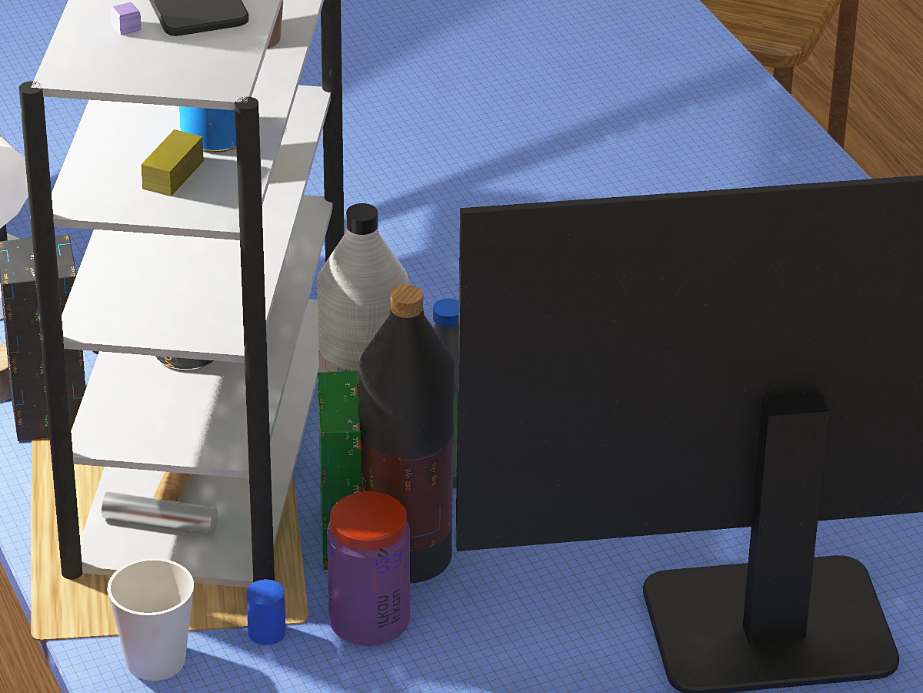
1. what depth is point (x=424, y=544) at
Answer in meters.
2.94 m
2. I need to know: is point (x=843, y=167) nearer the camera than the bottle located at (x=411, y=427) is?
nope
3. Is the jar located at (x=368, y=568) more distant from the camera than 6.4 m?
nope
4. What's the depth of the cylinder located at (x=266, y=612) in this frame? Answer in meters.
2.86 m
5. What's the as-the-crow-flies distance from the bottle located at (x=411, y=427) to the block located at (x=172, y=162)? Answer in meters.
0.34 m
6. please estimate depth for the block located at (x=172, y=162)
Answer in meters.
2.74 m
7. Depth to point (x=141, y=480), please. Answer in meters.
3.07 m
